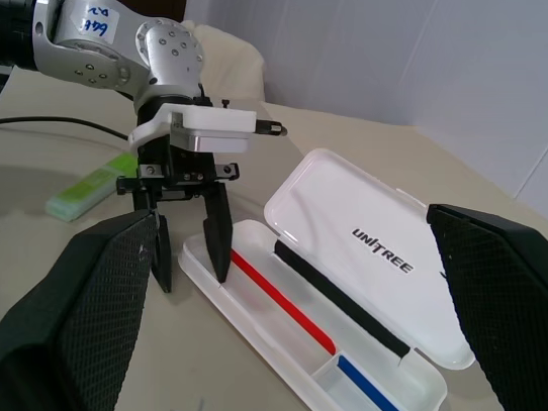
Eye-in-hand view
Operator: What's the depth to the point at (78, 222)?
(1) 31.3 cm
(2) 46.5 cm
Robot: 1
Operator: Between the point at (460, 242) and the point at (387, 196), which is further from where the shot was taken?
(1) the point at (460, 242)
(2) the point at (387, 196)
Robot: 2
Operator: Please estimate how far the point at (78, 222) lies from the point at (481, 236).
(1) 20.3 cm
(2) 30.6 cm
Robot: 2
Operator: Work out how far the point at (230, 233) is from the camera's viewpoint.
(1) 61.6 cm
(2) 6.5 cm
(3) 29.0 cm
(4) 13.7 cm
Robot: 3
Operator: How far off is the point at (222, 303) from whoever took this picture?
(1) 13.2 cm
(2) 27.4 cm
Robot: 2
